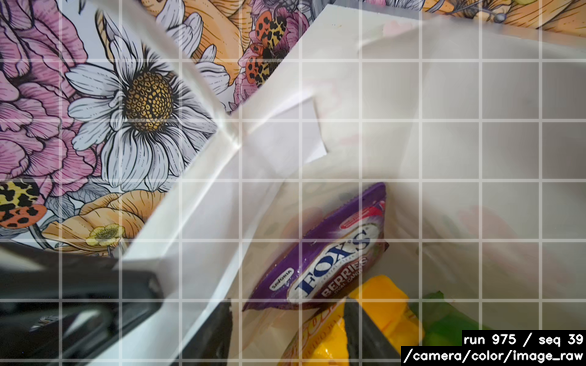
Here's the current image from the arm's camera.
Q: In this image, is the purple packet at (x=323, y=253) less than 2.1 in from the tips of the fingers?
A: No.
